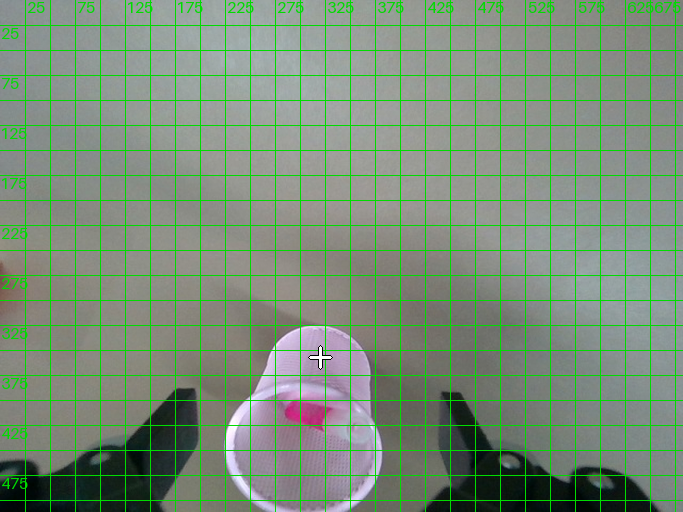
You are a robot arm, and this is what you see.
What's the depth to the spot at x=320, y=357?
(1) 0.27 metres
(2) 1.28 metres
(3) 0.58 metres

(1)

